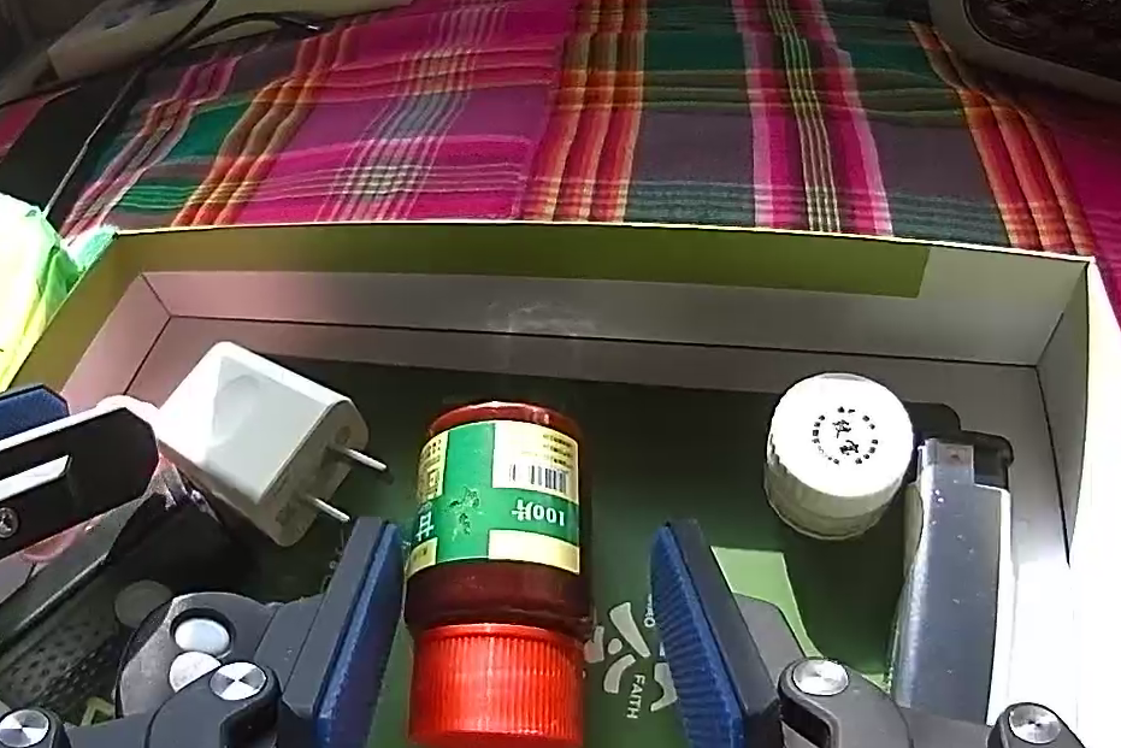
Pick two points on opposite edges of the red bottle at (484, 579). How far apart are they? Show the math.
Real size: about 2.9 cm
Endpoints: (406, 579), (588, 579)
Size in the image = 588 - 406 = 182 px
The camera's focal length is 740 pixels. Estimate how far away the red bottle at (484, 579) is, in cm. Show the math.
Depth = focal length * real size / size in the image = 740 * 2.9 / 182 = 11.8 cm
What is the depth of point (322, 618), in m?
0.091
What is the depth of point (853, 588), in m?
0.124
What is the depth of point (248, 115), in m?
0.282
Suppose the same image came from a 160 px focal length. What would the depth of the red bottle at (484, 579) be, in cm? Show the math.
Depth = focal length * real size / size in the image = 160 * 2.9 / 182 = 2.5 cm
